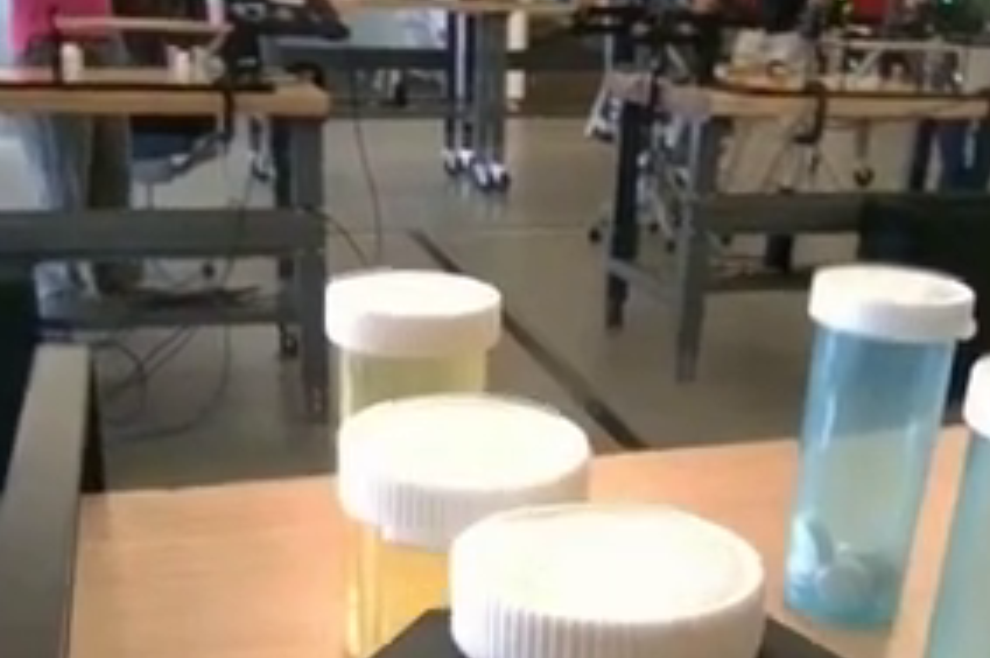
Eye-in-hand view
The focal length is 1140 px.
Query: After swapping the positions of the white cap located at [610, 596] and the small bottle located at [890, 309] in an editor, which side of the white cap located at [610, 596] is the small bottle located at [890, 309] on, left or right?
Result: Left.
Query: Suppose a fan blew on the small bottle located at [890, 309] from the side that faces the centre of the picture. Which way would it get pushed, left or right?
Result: Right.
